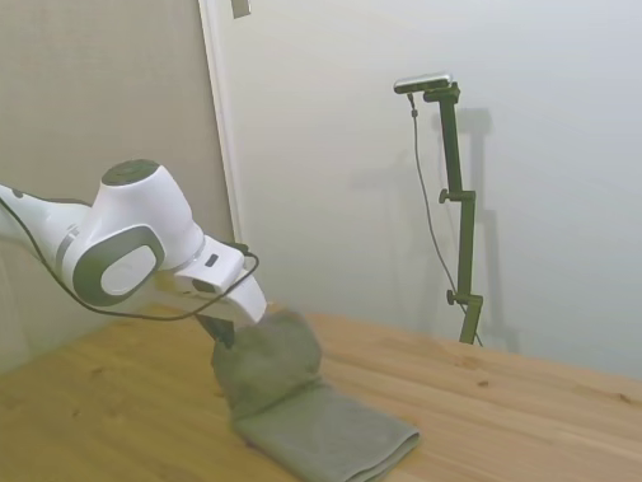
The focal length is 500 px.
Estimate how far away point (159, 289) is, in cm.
74.0
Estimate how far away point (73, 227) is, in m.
0.590
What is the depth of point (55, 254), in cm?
58.5
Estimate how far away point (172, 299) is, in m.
0.743
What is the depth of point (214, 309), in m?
0.707
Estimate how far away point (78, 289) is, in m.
0.556
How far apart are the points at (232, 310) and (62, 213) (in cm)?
25.4
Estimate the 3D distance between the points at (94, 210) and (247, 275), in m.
0.213
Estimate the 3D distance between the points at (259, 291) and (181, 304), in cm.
13.5
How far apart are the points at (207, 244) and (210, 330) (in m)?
0.173
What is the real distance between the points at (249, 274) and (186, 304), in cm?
12.6
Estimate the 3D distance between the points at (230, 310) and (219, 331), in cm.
9.2
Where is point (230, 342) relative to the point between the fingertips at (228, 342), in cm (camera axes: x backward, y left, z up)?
1.1, -0.5, 0.3
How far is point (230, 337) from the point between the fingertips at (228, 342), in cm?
2.0
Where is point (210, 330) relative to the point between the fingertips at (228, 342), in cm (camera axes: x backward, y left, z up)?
2.8, 2.6, 2.6
